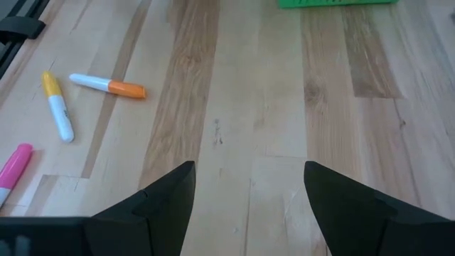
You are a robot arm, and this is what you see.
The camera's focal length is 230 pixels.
alignment offset from the gripper axis to the yellow-capped marker at (51, 87) (m; count right and up as positive)	-0.181, 0.015
EE-frame vertical error the orange-capped white marker at (130, 89) (m; use signs: + is up)	0.014
TCP vertical move in camera frame for the pink-capped white marker at (13, 169)	down
the orange-capped white marker at (130, 89) approach depth from the fingertips (m)	0.117
forward gripper travel left to the pink-capped white marker at (13, 169) (m)	0.069
sideways alignment to the orange-capped white marker at (130, 89) (m; use signs: + is right)	-0.101
the yellow-capped marker at (51, 87) camera distance (m)	0.221
